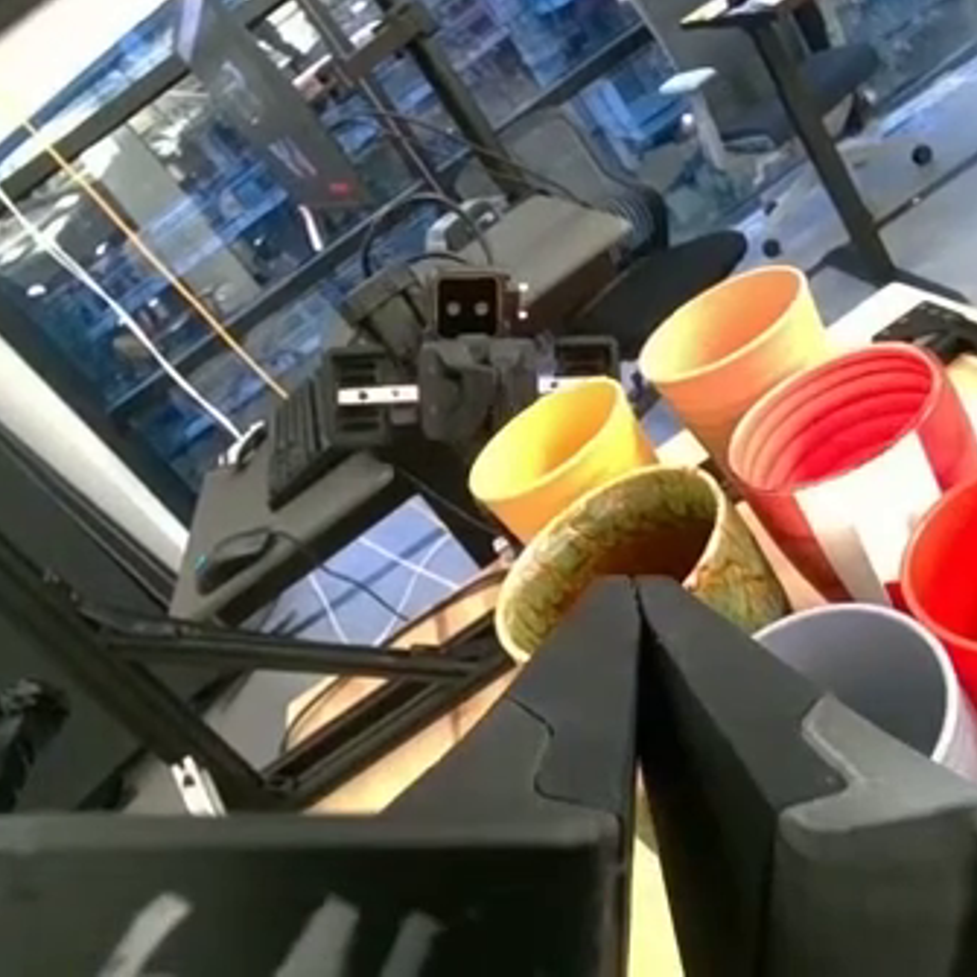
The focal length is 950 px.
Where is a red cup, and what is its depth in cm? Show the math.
Location: (835, 520)
Edge pixels: (769, 531), (966, 419)
Size in the image = √((966 - 769)² + (531 - 419)²) = 227 px
Real size ≈ 8.1 cm
Distance = focal length × real size / size in the image = 950 × 8.1 / 227 = 33.9 cm
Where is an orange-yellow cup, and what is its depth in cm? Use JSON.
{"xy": [587, 453], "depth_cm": 41.2}
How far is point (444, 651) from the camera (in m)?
0.830
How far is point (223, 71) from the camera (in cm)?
124.9
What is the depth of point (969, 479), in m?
0.304
